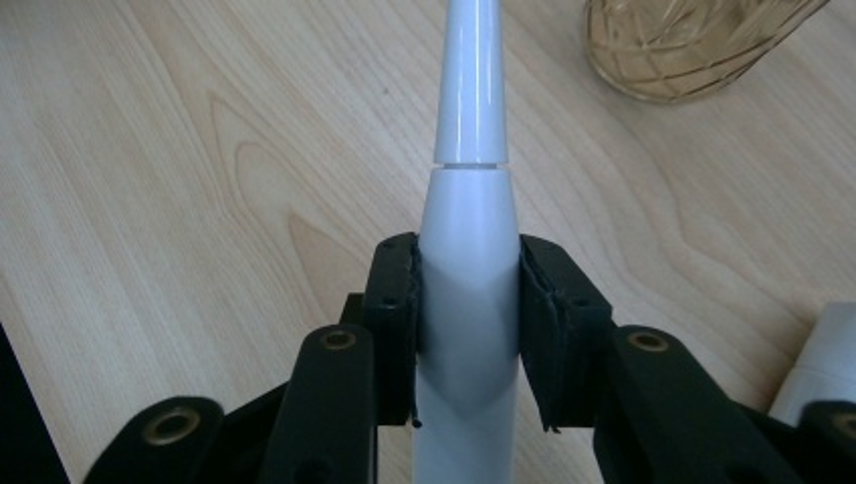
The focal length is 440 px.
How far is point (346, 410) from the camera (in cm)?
5.5
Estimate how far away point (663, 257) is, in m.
0.168
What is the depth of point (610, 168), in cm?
17.7
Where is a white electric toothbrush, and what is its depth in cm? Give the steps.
Location: (467, 236)
Edges: (418, 241), (517, 243)
Size in the image = √((517 − 418)² + (243 − 241)²) = 99 px
Physical size ≈ 2.1 cm
Distance = focal length × physical size ÷ size in the image = 440 × 2.1 ÷ 99 = 9.3 cm
